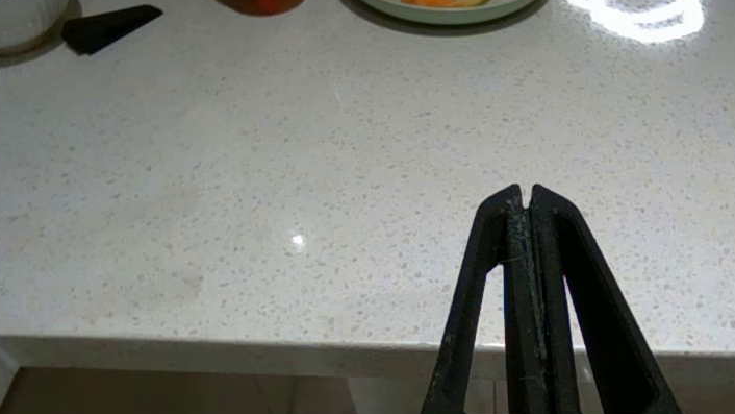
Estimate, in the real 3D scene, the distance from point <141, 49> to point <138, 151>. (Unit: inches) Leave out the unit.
4.7
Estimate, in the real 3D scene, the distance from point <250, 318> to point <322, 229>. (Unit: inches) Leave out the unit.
2.8
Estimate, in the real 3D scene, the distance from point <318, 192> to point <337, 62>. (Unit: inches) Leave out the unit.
5.4
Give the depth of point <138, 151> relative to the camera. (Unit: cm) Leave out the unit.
48.2
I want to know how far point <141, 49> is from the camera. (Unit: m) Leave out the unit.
0.562
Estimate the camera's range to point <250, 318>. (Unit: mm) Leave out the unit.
385
